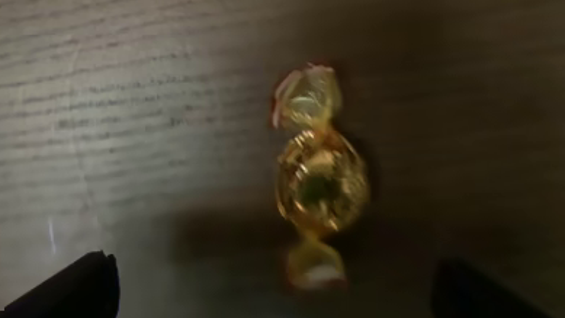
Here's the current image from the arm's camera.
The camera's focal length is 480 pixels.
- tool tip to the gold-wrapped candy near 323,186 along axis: 2cm
